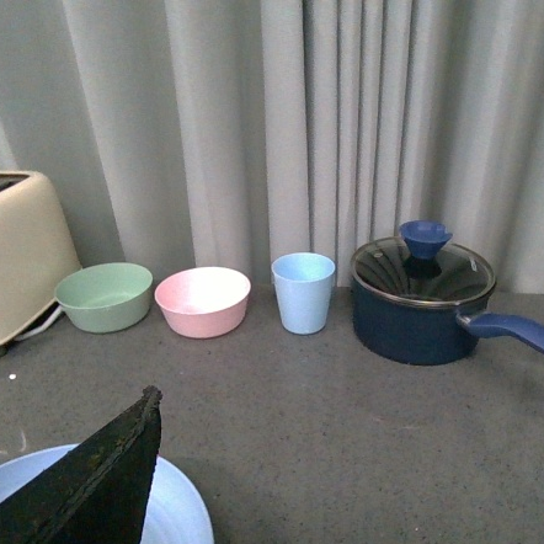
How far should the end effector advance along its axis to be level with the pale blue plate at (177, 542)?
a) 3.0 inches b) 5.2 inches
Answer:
b
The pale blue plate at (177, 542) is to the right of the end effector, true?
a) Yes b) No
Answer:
b
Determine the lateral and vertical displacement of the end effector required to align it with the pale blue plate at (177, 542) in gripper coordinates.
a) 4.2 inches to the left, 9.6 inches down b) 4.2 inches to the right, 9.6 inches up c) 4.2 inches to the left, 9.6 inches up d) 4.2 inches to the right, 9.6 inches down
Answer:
a
